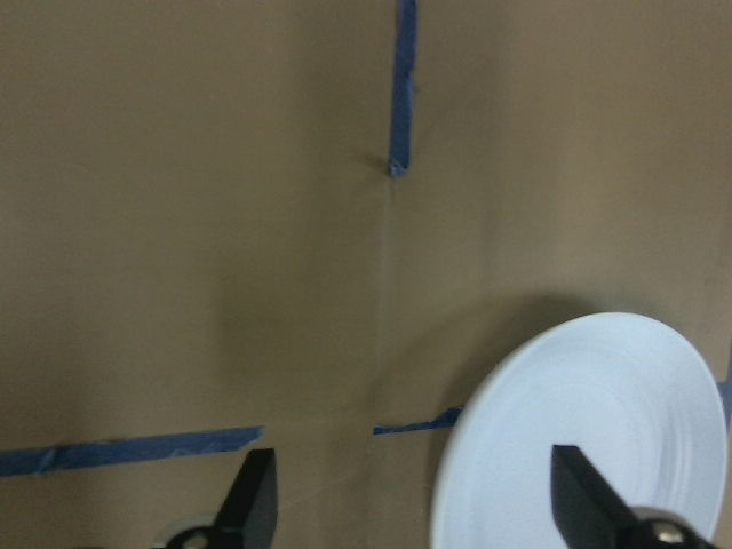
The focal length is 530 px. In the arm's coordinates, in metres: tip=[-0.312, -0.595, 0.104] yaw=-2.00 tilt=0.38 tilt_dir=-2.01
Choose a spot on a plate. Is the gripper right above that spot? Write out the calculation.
Plate: pixel (611, 383)
Going straight down, the gripper lands at: (325, 382)
Offset right in the picture ≈ 0.174 m
Offset up in the picture ≈ -0.025 m
Picture right, in the arm's axes = (cos(yaw), sin(yaw)) = (cos(-2.00), sin(-2.00)) = (-0.416, -0.909)
Picture up, in the arm's axes = (-sin(yaw), cos(yaw)) = (0.909, -0.416)
Move = offset right · picture right + offset up · picture up = 0.174 · (-0.416, -0.909) + (-0.025) · (0.909, -0.416) = (-0.095, -0.148) m
Target = tip + move = (-0.312, -0.595) + (-0.095, -0.148) = (-0.407, -0.743) m
Distance to move = √((-0.095)² + (-0.148)²) = 0.176 m
Lined up (within 0.02 m)? 0.176 ≥ 0.02, so no
